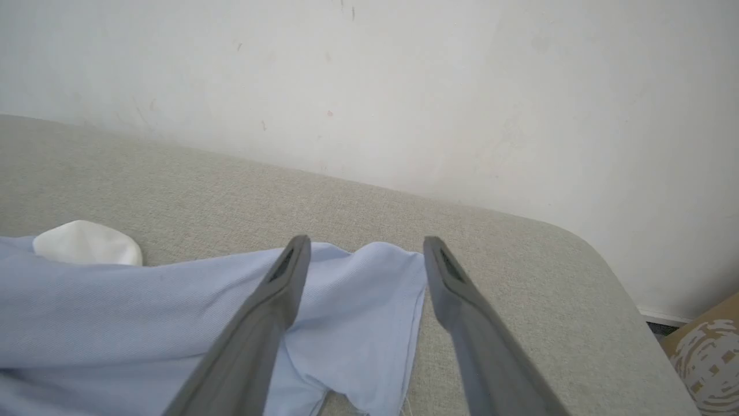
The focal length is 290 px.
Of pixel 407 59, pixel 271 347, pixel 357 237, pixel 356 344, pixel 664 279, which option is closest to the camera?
pixel 271 347

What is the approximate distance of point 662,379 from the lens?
0.252 metres

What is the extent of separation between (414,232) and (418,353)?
0.145 m

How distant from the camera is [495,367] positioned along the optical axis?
0.198 ft

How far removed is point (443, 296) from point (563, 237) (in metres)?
0.419

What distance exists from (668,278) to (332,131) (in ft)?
2.571

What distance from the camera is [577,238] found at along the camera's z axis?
42.1 cm

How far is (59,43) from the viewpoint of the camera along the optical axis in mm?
491

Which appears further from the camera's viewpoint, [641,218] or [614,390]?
[641,218]

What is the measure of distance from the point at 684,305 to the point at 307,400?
0.920m

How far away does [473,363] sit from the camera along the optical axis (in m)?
0.065

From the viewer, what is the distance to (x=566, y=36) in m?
0.373

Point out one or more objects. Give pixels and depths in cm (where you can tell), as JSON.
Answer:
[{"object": "cardboard box", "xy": [707, 353]}, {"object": "pale wall", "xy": [404, 75], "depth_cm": 44.0}]

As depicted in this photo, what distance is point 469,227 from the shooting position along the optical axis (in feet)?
1.224

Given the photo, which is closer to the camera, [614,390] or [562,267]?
[614,390]

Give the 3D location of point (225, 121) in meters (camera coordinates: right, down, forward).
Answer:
(-0.273, -0.164, 0.541)

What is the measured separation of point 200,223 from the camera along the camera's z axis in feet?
0.968

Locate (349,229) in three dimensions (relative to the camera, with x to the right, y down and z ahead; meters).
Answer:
(-0.021, 0.026, 0.326)
